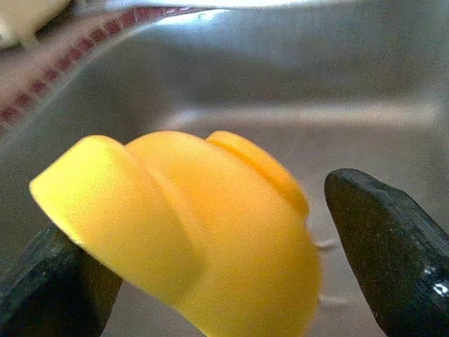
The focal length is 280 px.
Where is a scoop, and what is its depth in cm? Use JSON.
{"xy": [193, 217], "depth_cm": 7.0}
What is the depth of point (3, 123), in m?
0.248
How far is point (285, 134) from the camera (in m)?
0.333
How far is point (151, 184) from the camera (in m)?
0.065
